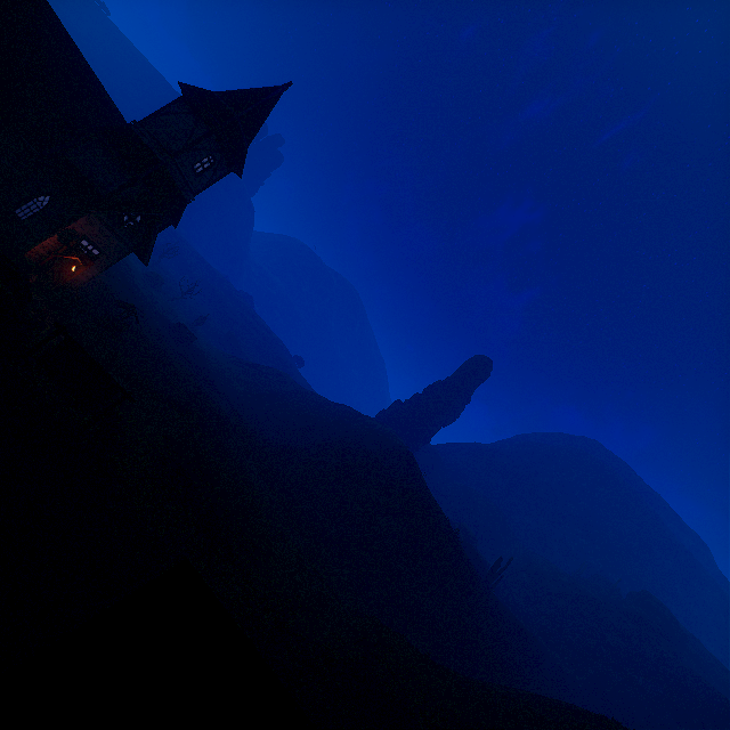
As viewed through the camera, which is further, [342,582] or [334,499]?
[334,499]

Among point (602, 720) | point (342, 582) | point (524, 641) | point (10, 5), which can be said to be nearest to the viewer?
point (10, 5)

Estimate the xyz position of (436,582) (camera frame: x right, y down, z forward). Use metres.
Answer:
(6.41, 19.53, 32.81)

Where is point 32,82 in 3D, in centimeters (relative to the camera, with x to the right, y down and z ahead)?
(-1665, -1414, 1828)

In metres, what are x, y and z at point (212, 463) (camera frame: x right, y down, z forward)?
(-9.53, 6.17, 22.84)

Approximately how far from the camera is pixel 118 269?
145 feet

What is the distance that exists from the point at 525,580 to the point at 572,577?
787 centimetres

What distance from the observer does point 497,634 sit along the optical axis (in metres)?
35.3

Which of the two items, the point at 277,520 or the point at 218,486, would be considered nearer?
the point at 218,486

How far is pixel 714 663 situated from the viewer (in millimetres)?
51531

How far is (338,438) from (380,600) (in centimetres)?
2312

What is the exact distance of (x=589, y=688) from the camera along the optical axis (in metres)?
39.4

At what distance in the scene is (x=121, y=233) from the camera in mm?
21703

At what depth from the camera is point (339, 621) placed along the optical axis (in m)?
19.7

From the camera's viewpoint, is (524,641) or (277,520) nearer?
(277,520)

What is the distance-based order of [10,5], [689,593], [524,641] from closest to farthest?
[10,5] → [524,641] → [689,593]

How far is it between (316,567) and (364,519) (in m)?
9.80

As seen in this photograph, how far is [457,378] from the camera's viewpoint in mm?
78250

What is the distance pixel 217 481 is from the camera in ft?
69.2

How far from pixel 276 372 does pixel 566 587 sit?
59800 millimetres

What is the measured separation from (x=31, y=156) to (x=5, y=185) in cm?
208

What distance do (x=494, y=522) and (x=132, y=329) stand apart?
70.9 m

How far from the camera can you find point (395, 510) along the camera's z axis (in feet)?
117
